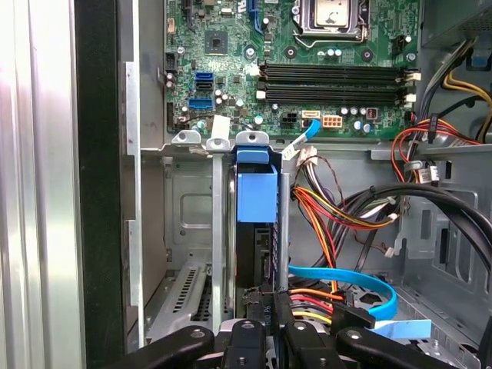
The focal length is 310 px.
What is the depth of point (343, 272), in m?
0.206
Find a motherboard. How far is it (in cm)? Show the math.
Location: (274, 65)
Edges: (165, 67), (416, 70)
Apparent span = sqrt((416 - 165)^2 + (70 - 67)^2) = 251 px
Real span: about 23.9 cm
Distance from the camera = focal length * real span / apparent span = 310 * 23.9 / 251 = 29.5 cm
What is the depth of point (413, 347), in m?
0.211
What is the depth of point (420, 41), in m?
0.306
